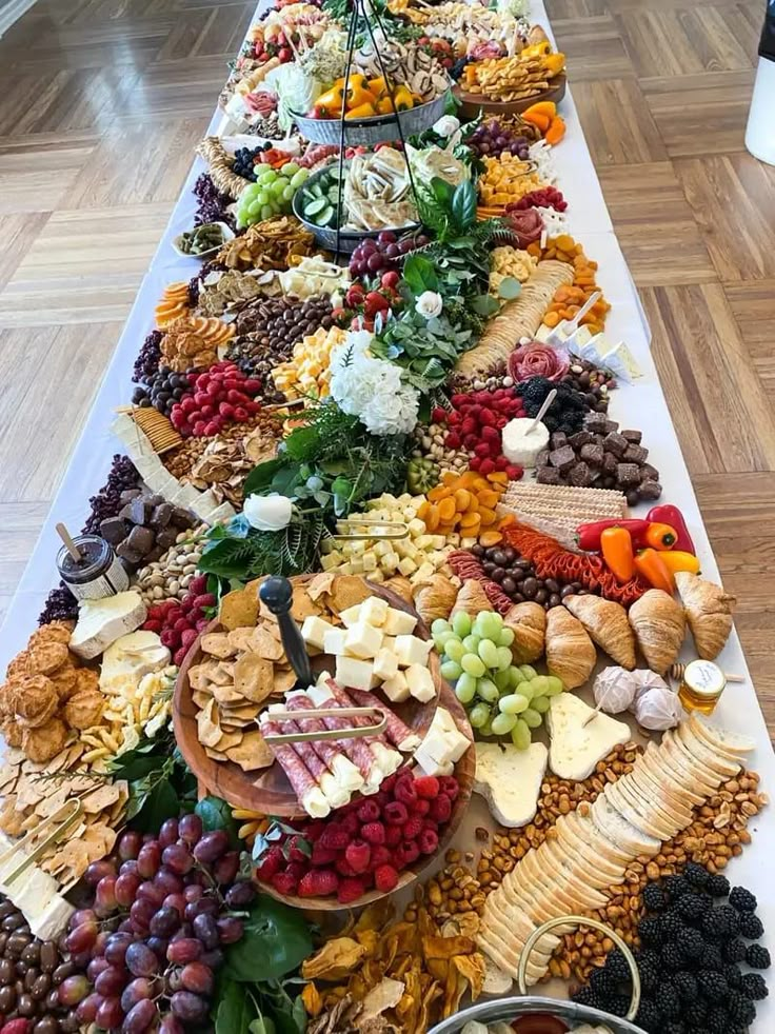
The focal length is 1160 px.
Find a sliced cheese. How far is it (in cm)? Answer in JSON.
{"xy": [511, 780], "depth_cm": 122.1}
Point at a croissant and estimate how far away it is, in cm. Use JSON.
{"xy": [706, 613], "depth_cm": 128.6}
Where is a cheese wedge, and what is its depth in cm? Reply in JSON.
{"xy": [580, 737], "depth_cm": 124.5}
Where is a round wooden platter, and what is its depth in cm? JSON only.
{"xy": [274, 777], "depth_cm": 103.9}
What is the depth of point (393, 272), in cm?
173.1
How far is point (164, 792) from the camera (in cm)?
120.3
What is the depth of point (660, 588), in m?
1.34
